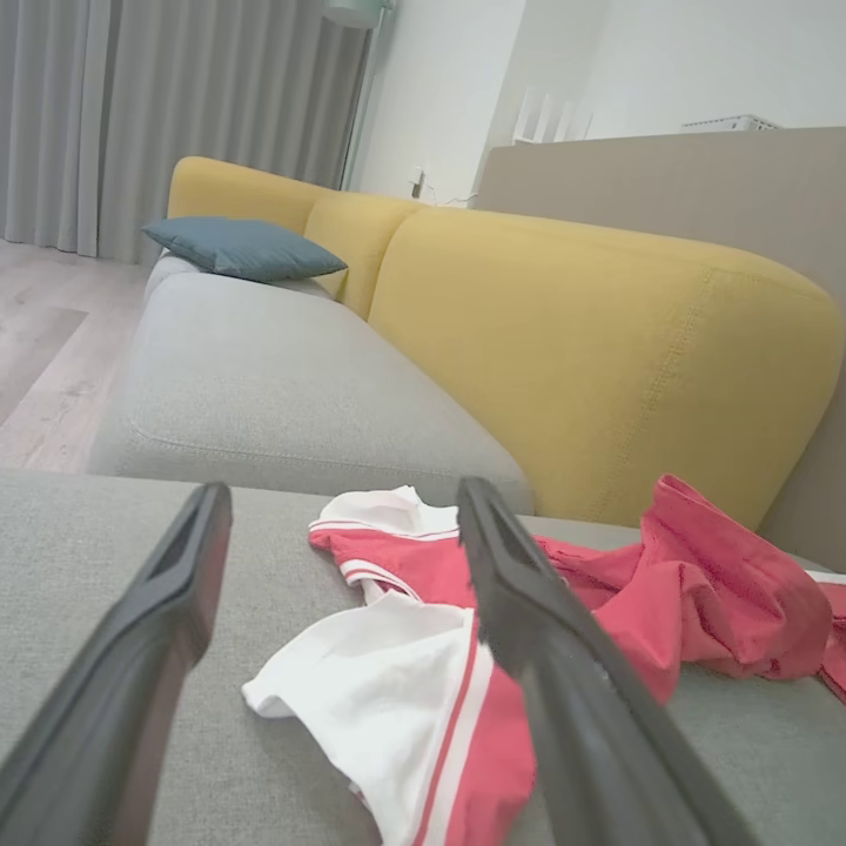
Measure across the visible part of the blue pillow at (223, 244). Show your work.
True size ≈ 64.2 cm
Endpoints: (145, 232), (346, 265)
Size in pixels = √((346 - 145)² + (265 - 232)²) = 204 px
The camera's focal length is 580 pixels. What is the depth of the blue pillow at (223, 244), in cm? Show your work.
Distance = focal length · true size / size in pixels = 580 · 64.2 / 204 = 182.5 cm
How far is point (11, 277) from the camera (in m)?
2.500
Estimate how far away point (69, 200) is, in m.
3.289
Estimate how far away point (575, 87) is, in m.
1.771
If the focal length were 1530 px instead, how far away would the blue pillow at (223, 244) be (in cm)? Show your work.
Distance = focal length · true size / size in pixels = 1530 · 64.2 / 204 = 481.5 cm
